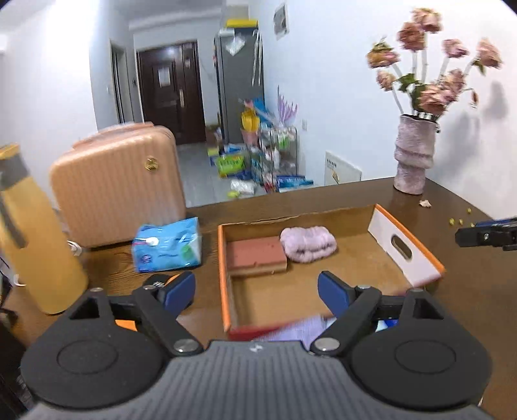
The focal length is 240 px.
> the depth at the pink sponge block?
Approx. 414mm.
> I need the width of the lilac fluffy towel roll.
Approx. 67mm.
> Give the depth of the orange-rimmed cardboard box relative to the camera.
Approx. 368mm.
